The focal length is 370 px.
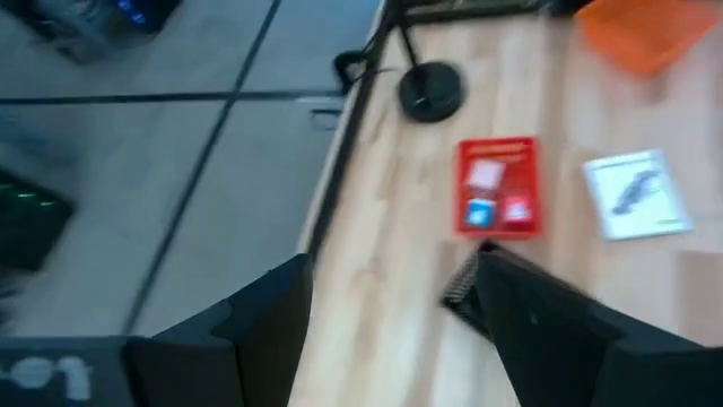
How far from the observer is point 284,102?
2.164 m

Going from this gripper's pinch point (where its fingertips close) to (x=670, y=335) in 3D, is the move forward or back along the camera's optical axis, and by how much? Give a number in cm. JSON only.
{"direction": "back", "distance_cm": 4.8}

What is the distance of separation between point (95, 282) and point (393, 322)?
2.156 m

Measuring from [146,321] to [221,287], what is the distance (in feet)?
1.463

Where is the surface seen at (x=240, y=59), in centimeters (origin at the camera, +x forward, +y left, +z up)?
(251.0, 85.7, 102.0)

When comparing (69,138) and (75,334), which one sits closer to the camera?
(75,334)

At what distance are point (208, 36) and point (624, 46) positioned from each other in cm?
291.5

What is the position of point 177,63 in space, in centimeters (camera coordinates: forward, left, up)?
(274.4, 141.0, 108.4)

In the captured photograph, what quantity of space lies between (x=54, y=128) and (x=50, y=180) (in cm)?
60.5

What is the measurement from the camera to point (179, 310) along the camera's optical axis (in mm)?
1754

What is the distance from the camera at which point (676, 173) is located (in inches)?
19.52

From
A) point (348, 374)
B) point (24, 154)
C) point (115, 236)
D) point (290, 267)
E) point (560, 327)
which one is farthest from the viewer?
point (24, 154)

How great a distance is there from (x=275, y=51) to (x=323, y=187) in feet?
6.847

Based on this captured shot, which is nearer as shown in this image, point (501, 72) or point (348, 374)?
point (348, 374)

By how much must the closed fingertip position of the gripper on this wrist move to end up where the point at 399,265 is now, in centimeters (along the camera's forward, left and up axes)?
(46.3, -4.5, -7.1)

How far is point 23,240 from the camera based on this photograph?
209.6 centimetres

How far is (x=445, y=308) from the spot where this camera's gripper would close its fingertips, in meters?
0.408

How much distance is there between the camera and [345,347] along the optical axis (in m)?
0.545

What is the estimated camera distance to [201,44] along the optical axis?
9.011 ft

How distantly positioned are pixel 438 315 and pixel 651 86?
0.482m

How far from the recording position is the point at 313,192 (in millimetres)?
1797

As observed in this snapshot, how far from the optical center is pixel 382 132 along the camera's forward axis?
0.696 m

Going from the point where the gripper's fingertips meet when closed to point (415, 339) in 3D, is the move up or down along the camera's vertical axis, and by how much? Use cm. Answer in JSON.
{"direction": "down", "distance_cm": 16.8}

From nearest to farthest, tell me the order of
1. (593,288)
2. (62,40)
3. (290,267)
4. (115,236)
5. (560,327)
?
(560,327) < (290,267) < (593,288) < (115,236) < (62,40)

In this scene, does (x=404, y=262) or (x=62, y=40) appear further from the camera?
(x=62, y=40)

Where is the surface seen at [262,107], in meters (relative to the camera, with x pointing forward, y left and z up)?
(2.198, 0.612, 0.598)

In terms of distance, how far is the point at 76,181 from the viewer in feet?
8.196
